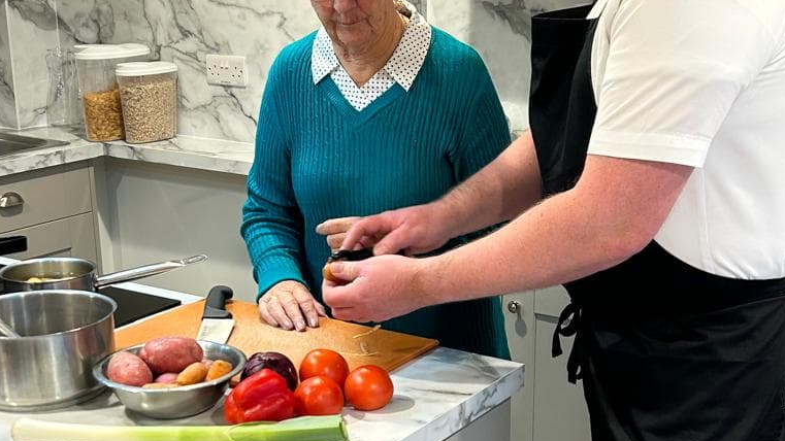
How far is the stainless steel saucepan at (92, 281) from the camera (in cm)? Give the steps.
Edges: (2, 267), (186, 267)
Actual size parallel to the image plane: about 27.8 cm
Size in the image = 186 - 2 = 184 px
Focal length: about 1260 px
Depth = focal length * actual size / size in the image = 1260 * 27.8 / 184 = 190.4 cm
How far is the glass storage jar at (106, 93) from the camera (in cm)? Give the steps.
Edges: (111, 44), (111, 143)
Actual size parallel to the image plane: about 30.6 cm
Size in the image = 143 - 44 = 99 px
Depth = focal length * actual size / size in the image = 1260 * 30.6 / 99 = 389.5 cm
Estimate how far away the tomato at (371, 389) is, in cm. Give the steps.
Edges: (343, 389), (394, 389)
Actual size parallel to the image plane: about 6.7 cm
Size in the image = 394 - 343 = 51 px
Depth = focal length * actual size / size in the image = 1260 * 6.7 / 51 = 165.5 cm
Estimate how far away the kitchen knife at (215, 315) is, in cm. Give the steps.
Edges: (226, 286), (212, 343)
Actual size parallel to the image plane: about 9.0 cm
Size in the image = sqrt((226 - 212)^2 + (343 - 286)^2) = 59 px
Depth = focal length * actual size / size in the image = 1260 * 9.0 / 59 = 192.2 cm
